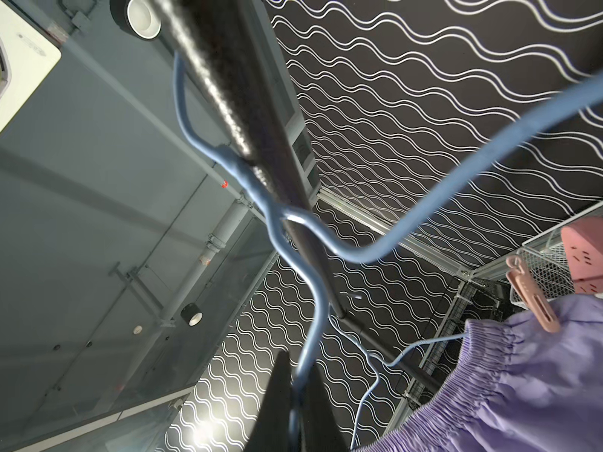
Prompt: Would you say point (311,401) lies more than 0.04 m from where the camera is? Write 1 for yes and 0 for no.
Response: 1

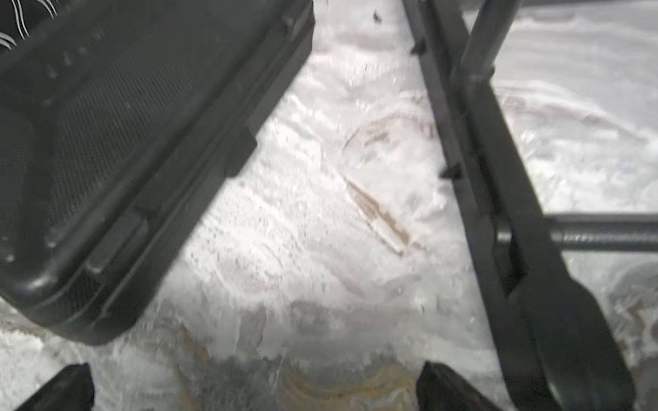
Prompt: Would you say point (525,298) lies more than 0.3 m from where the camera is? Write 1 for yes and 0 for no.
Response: 0

